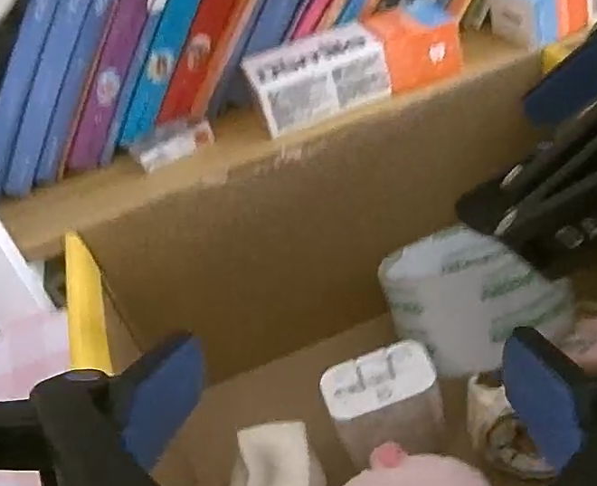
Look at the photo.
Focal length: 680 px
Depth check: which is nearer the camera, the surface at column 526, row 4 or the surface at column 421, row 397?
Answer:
The surface at column 421, row 397
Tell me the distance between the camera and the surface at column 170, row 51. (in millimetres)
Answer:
Approx. 446 mm
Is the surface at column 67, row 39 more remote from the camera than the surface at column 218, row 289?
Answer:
Yes
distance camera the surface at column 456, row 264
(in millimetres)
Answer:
Approx. 266 mm
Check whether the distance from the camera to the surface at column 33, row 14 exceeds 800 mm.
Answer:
No
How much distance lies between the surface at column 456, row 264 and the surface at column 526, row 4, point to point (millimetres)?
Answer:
Approx. 263 mm
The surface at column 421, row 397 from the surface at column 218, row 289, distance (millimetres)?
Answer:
Approx. 108 mm
